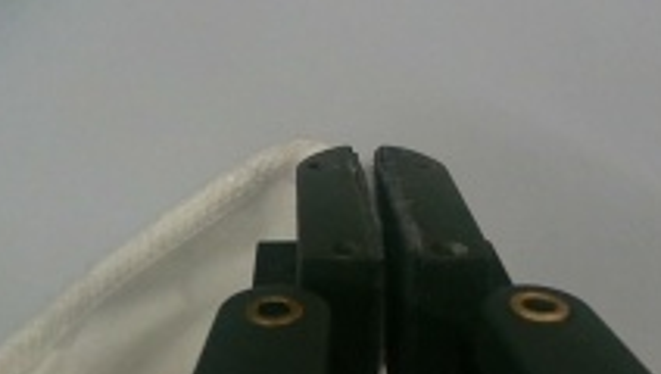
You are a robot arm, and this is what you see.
pixel (60,4) depth (from camera): 269 millimetres
pixel (597,151) camera depth: 176 millimetres
measured depth of pixel (163,73): 234 millimetres
pixel (597,151)–pixel (650,322) distance: 47 millimetres
depth reading for pixel (216,185): 194 millimetres
